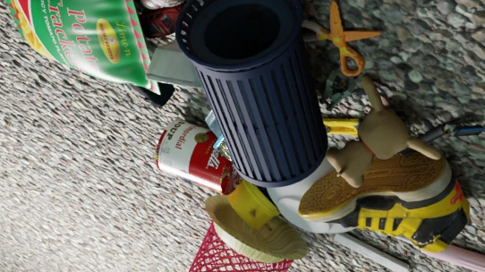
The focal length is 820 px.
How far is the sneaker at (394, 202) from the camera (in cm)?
111.0
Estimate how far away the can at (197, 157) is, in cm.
125.9
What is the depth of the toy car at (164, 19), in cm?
105.5
